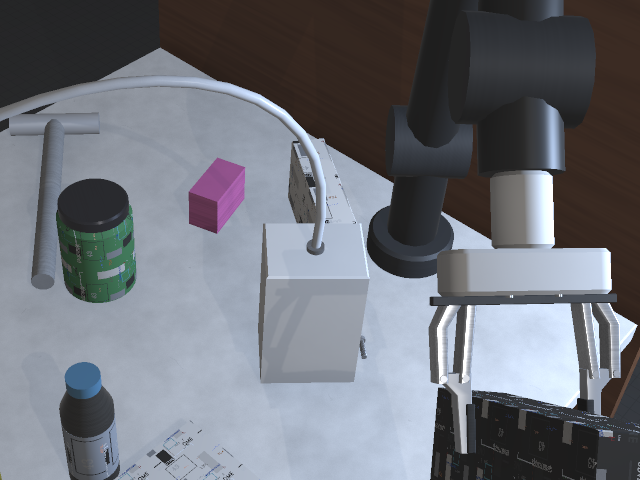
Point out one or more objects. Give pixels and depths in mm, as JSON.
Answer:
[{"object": "bottle", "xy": [89, 425], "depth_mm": 914}, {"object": "hammer", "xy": [50, 180], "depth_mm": 1250}]

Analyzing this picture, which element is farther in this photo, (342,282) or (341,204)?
(341,204)

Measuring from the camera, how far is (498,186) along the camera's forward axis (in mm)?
699

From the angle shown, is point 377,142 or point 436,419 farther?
point 377,142

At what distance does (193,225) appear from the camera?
49.18 inches

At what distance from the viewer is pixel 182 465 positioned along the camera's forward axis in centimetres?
98.1

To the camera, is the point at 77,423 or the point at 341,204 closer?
the point at 77,423

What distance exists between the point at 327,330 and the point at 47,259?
1.099 feet

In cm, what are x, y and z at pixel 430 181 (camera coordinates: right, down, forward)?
(11.8, -6.3, 113.5)

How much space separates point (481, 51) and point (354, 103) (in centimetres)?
65.1

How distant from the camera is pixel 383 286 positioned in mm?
1199

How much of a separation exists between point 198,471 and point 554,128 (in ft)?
1.586

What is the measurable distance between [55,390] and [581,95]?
62.3 centimetres

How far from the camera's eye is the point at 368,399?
1.081 metres

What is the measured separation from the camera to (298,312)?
3.326 ft

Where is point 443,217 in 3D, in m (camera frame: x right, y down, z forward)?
(0.144, -0.026, 1.239)

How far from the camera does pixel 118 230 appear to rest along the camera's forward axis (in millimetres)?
1088

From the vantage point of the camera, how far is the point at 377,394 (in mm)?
1087
